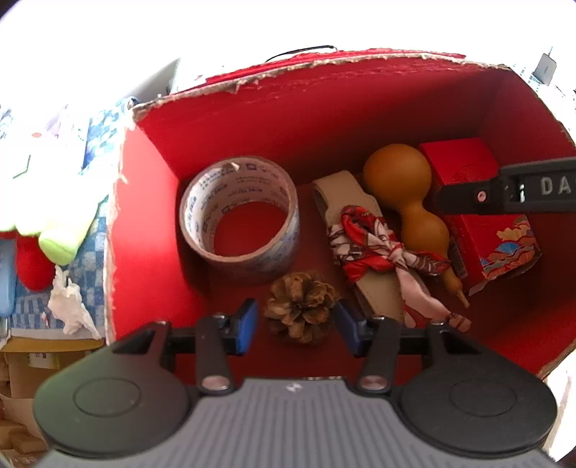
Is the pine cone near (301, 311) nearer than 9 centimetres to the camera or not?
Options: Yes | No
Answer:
No
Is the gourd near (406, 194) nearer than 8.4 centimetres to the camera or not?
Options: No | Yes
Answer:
No
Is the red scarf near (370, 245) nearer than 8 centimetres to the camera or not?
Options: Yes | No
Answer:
No
